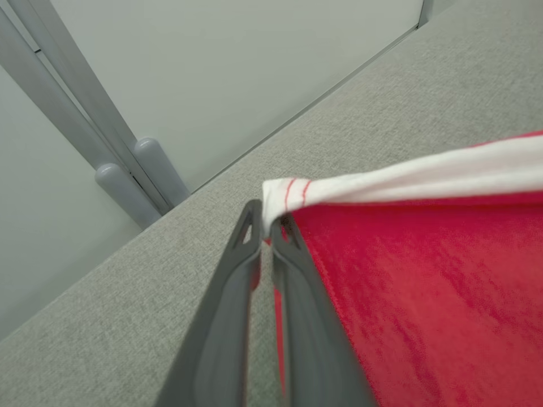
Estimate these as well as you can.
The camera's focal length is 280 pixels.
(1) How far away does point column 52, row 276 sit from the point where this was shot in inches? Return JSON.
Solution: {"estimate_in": 16.0}
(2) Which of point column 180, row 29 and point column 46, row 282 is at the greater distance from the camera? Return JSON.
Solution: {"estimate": "point column 46, row 282"}
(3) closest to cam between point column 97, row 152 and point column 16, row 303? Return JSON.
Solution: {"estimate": "point column 97, row 152"}
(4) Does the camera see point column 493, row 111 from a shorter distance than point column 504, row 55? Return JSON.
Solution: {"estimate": true}
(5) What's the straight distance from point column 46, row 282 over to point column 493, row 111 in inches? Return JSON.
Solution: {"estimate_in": 22.7}
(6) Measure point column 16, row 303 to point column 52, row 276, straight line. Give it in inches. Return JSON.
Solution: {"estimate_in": 2.5}
